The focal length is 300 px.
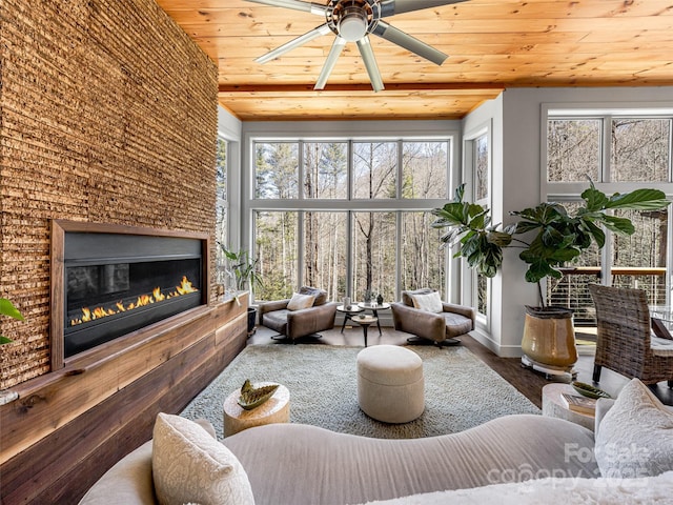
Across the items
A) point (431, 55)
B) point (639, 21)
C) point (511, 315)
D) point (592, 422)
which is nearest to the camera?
point (592, 422)

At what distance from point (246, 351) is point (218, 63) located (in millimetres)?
3392

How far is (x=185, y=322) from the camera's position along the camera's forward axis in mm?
2436

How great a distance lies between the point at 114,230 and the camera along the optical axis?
1861mm

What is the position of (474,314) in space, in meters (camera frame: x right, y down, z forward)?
(1.95, 0.87, 4.17)

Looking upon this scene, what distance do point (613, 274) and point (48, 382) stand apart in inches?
221

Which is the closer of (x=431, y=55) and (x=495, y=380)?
(x=431, y=55)

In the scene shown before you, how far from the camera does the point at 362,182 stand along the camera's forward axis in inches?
207

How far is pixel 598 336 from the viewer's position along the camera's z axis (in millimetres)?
2906

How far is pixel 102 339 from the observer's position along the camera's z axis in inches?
71.0

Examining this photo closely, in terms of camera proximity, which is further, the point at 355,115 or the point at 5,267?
the point at 355,115

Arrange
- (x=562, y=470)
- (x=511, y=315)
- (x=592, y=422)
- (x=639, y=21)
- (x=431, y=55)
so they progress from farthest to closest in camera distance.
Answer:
(x=511, y=315) > (x=639, y=21) > (x=431, y=55) > (x=592, y=422) > (x=562, y=470)

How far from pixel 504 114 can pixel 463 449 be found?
396cm

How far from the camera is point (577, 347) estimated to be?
3.89m

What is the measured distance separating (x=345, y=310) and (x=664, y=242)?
429cm

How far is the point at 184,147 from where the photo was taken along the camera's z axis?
270 centimetres

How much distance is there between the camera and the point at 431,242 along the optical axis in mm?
5176

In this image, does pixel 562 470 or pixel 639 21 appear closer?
pixel 562 470

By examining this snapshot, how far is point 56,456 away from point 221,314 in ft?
6.06

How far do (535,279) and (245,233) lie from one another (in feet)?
14.1

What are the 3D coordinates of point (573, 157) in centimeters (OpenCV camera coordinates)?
(324, -130, 405)

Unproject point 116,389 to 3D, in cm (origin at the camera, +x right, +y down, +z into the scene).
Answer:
(-128, 80, 172)

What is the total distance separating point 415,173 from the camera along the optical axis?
5.21m
